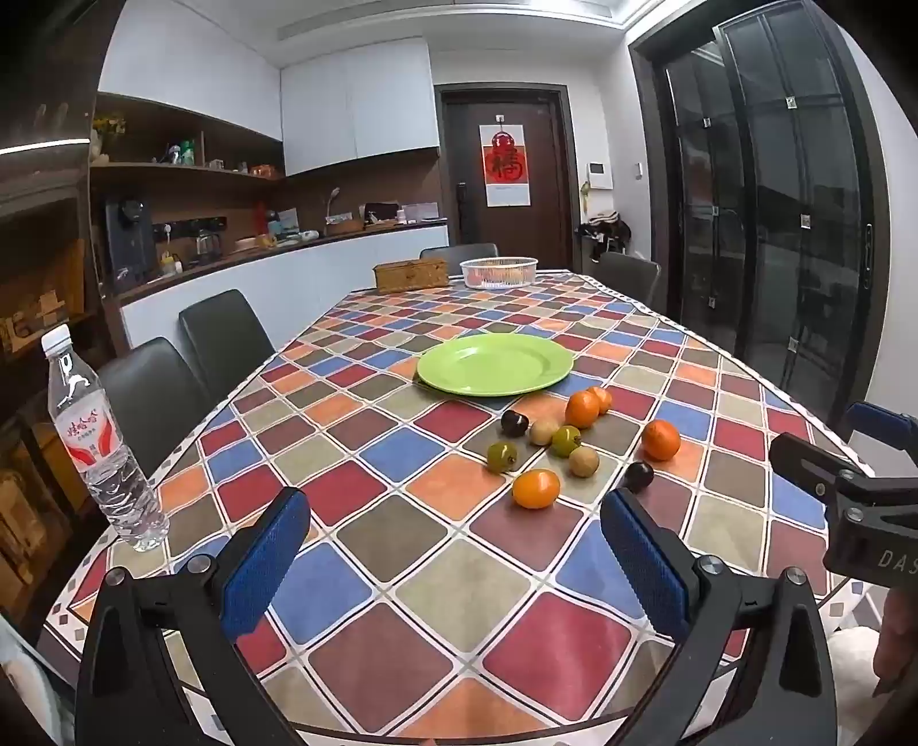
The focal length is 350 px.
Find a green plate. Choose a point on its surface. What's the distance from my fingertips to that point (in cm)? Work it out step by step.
Where the fingertips would meet: at (455, 482), depth ≈ 13.1 cm
Green plate: at (479, 364), depth ≈ 52.0 cm
Ahead = object depth − fingertip depth = 52.0 − 13.1 = 38.9 cm
Right of the fingertips ≈ 3.6 cm
Down from the fingertips ≈ -7.4 cm
Total distance = √(ahead² + right² + down²) = √(38.9² + 3.6² + (-7.4)²) = 39.8 cm
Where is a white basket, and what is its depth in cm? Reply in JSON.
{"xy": [495, 273], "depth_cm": 104.9}
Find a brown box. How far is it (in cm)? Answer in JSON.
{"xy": [416, 273], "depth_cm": 114.5}
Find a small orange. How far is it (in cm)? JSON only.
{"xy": [537, 488], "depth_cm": 25.4}
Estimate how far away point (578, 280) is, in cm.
112.9
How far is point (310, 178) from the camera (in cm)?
195.1
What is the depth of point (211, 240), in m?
1.37
